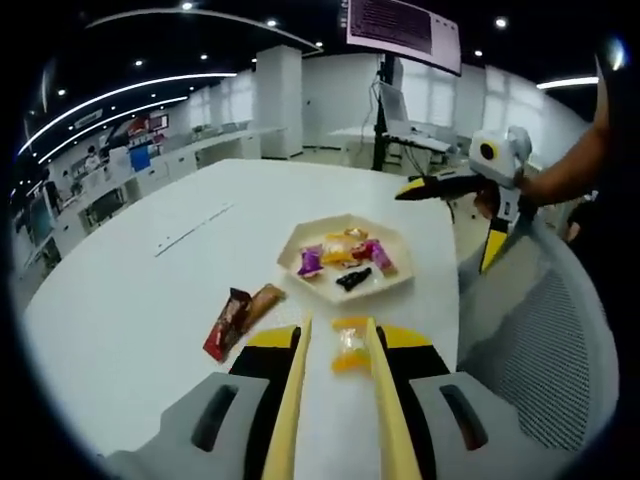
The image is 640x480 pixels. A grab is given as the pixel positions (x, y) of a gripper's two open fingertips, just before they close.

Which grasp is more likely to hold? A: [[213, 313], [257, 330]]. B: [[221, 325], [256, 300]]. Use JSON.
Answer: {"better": "A", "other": "slips"}

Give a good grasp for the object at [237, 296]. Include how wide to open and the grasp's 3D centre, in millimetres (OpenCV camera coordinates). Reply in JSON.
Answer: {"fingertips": [[226, 298], [250, 331]], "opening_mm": 73, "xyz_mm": [-132, 103, 249]}

